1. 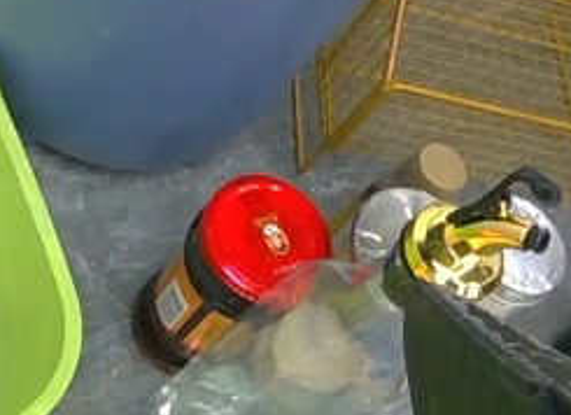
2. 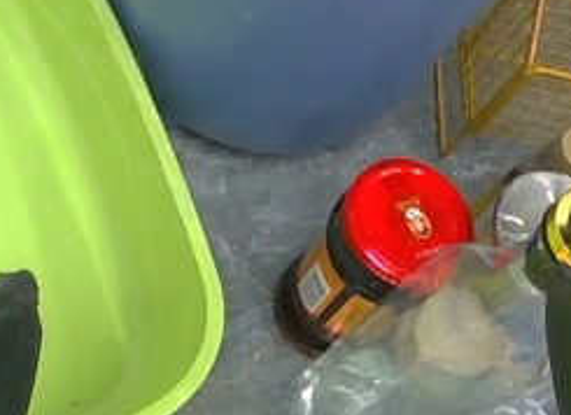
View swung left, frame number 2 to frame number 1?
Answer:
no
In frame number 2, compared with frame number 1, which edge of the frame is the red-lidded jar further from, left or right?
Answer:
left
